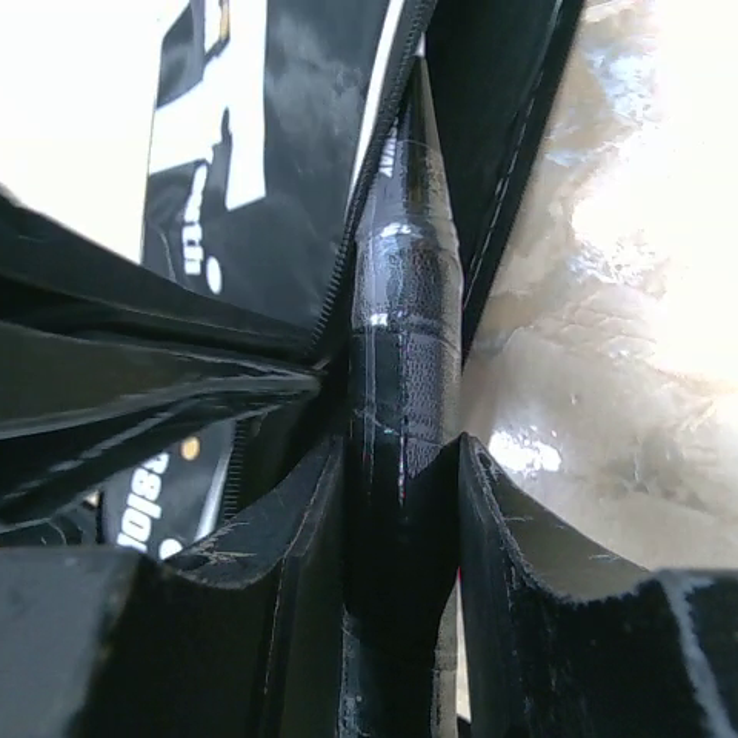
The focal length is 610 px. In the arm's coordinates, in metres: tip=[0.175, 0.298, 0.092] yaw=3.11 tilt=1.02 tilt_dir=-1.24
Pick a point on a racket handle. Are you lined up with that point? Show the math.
Racket handle: pixel (400, 354)
Going straight down, the gripper lands at: (515, 437)
Gap right in the picture ~ 0.009 m, after correcting for the viewing angle (in raw pixels, the point is left of the landing spot)
Gap up in the picture ~ 0.021 m
Picture right, in the arm's axes = (cos(yaw), sin(yaw)) = (cos(3.11), sin(3.11)) = (-1.000, 0.032)
Picture up, in the arm's axes = (-sin(yaw), cos(yaw)) = (-0.032, -1.000)
Move = gap right * picture right + gap up * picture up = 0.009 * (-1.000, 0.032) + 0.021 * (-0.032, -1.000) = (-0.010, -0.021) m
Goal = tip + move = (0.175, 0.298) + (-0.010, -0.021) = (0.165, 0.277) m
Length of the move = sqrt((-0.010)**2 + (-0.021)**2) = 0.023 m
Lined up (within 0.02 m)? 0.023 >= 0.02, so no
